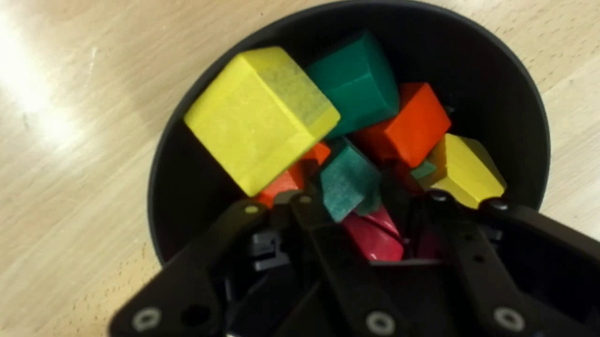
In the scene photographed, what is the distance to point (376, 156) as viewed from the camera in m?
0.167

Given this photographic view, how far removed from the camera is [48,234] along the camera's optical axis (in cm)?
20.4

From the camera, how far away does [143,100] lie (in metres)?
0.178

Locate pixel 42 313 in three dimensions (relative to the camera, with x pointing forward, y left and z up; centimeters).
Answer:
(22.8, 17.1, -9.5)

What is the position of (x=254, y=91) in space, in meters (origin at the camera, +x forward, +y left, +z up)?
(0.118, 0.016, 0.027)

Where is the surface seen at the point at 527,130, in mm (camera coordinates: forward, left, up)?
(147, -96, 17)

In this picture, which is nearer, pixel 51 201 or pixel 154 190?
pixel 154 190

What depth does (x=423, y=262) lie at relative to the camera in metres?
0.096

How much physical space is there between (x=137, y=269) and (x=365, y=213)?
0.152m

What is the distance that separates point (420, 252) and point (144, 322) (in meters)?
0.096

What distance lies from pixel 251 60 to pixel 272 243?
0.207ft

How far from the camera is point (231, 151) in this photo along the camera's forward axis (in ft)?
0.419

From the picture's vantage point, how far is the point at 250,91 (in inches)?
4.66

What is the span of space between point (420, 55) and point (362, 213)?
7.8cm

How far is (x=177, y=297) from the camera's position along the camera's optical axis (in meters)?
0.080

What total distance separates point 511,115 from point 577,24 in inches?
3.68

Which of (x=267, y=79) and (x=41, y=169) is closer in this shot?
(x=267, y=79)

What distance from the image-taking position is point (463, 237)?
0.316 ft

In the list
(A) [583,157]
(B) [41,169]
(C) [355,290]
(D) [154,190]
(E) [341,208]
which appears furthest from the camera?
(A) [583,157]

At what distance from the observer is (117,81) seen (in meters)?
0.173

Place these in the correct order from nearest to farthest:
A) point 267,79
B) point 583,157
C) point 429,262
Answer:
point 429,262
point 267,79
point 583,157

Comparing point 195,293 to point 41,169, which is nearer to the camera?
point 195,293

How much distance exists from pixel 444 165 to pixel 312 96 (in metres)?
0.065
